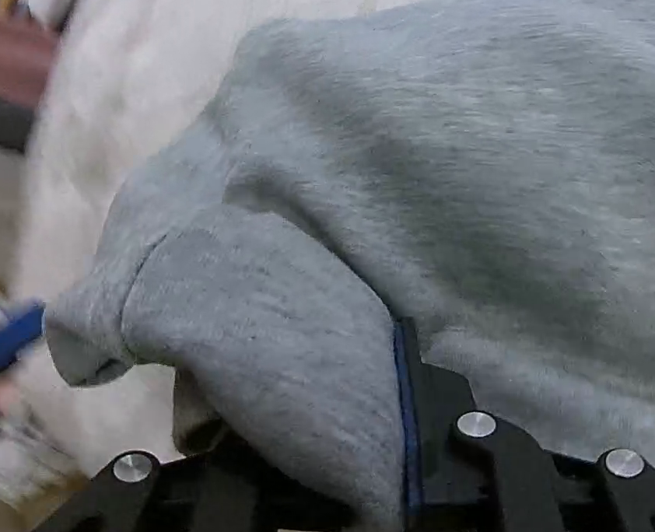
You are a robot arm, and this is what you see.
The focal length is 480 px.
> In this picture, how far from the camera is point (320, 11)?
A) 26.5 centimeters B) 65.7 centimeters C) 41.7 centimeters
A)
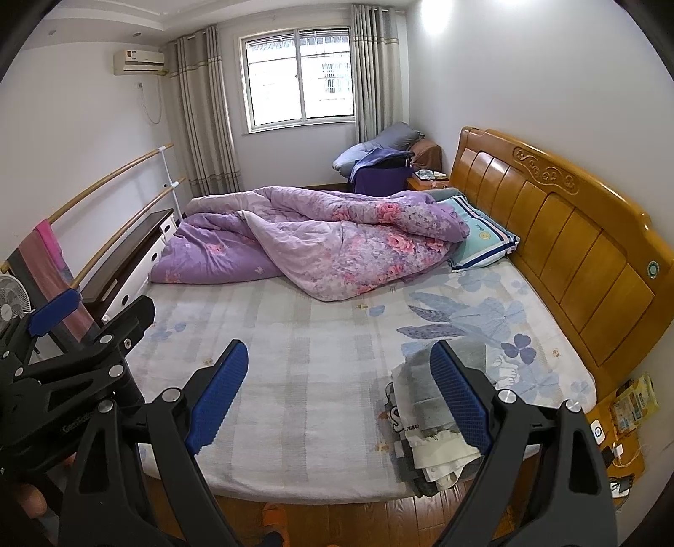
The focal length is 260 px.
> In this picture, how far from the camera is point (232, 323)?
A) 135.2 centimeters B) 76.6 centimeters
B)
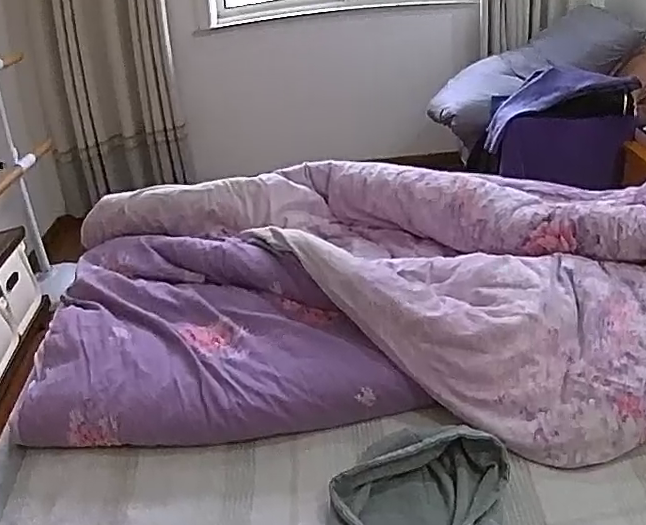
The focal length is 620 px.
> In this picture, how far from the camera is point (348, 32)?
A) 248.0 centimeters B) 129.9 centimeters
A)
